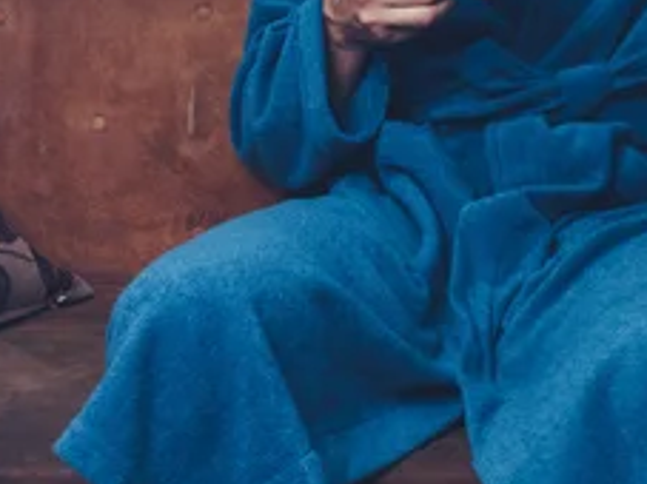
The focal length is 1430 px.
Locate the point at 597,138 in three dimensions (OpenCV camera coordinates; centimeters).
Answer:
(25, -10, 137)

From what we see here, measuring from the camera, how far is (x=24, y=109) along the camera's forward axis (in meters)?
1.77

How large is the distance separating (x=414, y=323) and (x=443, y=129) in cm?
25

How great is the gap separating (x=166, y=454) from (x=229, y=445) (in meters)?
0.05

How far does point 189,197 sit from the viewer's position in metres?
1.78

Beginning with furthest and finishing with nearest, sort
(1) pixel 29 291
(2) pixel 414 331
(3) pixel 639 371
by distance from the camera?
(1) pixel 29 291, (2) pixel 414 331, (3) pixel 639 371

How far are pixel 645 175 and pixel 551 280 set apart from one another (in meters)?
0.18

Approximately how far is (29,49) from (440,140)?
592 mm

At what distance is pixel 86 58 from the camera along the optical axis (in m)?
1.77

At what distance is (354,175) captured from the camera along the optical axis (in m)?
1.49

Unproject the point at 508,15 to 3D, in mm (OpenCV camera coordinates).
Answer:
(186, -229, 1463)

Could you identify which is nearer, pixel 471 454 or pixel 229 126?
pixel 471 454

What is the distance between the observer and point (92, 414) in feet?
3.70

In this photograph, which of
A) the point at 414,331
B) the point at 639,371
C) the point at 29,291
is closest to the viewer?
the point at 639,371

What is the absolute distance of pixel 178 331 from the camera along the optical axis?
1138 mm

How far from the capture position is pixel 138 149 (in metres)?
1.77

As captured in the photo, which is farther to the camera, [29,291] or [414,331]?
[29,291]

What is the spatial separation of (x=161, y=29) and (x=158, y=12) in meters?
0.02

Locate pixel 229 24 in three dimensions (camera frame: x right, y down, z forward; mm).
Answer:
(-116, -270, 1763)

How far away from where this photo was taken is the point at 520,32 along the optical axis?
1462mm

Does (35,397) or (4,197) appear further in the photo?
(4,197)

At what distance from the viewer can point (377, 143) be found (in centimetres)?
148

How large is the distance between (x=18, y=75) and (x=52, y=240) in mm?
212
